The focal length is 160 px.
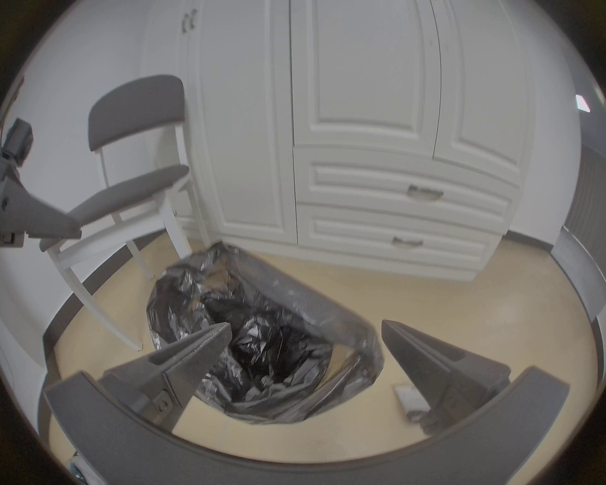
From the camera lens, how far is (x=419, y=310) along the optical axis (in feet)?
1.512

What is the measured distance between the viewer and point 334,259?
653mm

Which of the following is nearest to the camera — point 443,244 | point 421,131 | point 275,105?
point 421,131

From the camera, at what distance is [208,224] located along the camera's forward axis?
0.732 metres

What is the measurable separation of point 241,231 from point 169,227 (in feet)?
1.442

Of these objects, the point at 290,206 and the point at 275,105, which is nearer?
the point at 275,105

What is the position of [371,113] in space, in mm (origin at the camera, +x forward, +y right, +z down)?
(337, 178, -334)

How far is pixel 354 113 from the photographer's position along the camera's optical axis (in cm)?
34.8

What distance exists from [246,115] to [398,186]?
1.666 ft

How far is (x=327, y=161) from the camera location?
44.0cm

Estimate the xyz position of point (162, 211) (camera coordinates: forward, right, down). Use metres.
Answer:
(0.239, -0.258, -0.057)

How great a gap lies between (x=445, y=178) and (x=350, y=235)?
0.354 m

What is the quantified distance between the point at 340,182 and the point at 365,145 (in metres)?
0.129

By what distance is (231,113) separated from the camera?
0.417 m

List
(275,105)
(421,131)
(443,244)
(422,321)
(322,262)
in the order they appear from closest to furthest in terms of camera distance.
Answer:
(421,131)
(275,105)
(422,321)
(443,244)
(322,262)

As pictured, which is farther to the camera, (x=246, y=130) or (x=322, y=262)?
(x=322, y=262)

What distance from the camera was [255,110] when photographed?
39.9 centimetres

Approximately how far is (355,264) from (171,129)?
0.961 m

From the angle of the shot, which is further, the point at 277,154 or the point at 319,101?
the point at 277,154

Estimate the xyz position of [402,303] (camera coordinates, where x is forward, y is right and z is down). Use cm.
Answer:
(49.4, 34.4, 20.8)

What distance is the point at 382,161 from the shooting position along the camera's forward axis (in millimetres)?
395

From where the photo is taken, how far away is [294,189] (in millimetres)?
522

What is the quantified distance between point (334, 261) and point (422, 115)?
575 millimetres
